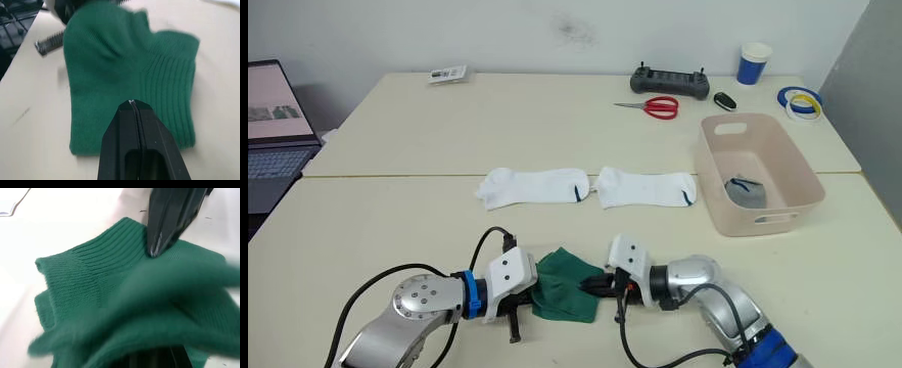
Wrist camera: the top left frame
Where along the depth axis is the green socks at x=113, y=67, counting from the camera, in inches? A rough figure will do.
Roughly 5 in from the viewpoint.
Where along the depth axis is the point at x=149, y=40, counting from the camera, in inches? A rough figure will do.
Roughly 6 in from the viewpoint.
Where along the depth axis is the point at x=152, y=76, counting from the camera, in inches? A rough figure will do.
Roughly 5 in from the viewpoint.
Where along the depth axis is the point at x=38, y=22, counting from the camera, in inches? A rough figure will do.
Roughly 10 in from the viewpoint.
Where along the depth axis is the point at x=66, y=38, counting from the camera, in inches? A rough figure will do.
Roughly 4 in from the viewpoint.
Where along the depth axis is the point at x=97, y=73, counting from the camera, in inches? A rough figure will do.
Roughly 5 in from the viewpoint.
